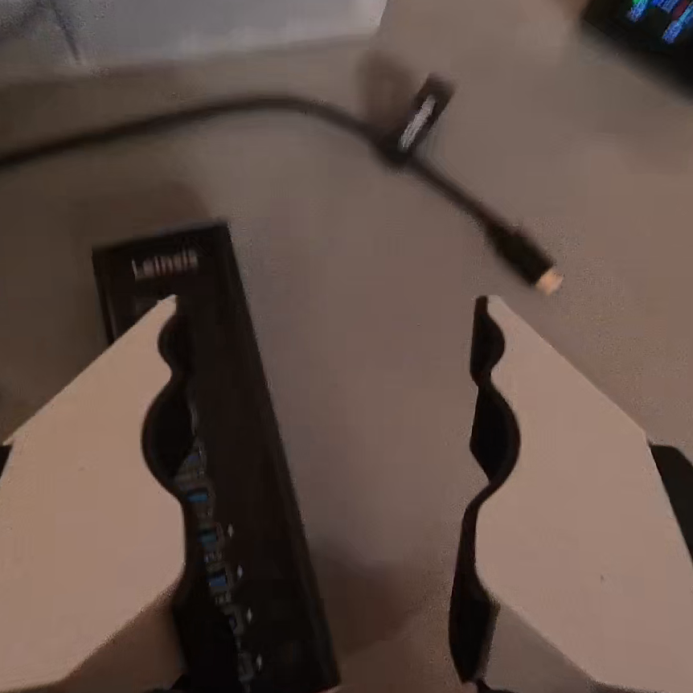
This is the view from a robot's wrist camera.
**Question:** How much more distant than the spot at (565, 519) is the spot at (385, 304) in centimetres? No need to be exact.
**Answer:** 18 cm

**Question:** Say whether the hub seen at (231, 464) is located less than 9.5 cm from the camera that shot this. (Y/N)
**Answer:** N

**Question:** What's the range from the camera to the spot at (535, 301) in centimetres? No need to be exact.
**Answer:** 27 cm

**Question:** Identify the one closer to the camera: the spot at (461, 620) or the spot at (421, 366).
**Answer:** The spot at (461, 620)

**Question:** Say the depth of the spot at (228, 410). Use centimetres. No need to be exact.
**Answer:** 22 cm

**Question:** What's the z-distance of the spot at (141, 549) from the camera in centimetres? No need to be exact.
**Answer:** 8 cm

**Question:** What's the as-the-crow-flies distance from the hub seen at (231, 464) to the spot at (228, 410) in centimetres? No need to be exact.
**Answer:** 2 cm

